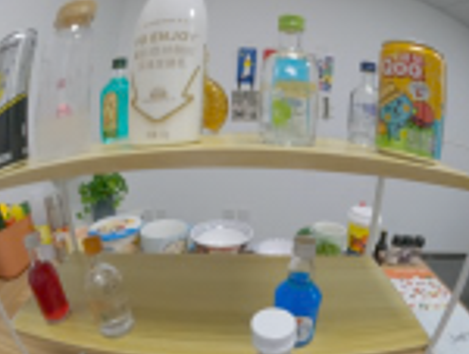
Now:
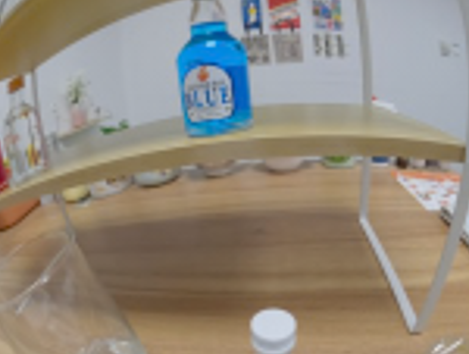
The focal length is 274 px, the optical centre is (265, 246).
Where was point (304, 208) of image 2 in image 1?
hidden
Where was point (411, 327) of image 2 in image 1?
out of view
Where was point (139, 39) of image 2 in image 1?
hidden
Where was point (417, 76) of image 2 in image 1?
hidden
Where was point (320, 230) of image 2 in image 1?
hidden
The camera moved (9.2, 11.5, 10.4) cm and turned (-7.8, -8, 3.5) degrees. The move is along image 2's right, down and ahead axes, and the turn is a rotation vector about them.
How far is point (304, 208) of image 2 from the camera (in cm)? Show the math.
Same point in image 1: hidden, so can't triangulate
Depth ≈ 40.9 cm
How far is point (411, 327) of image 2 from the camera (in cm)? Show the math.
Same point in image 1: out of view, so can't triangulate
Depth ≈ 20.3 cm
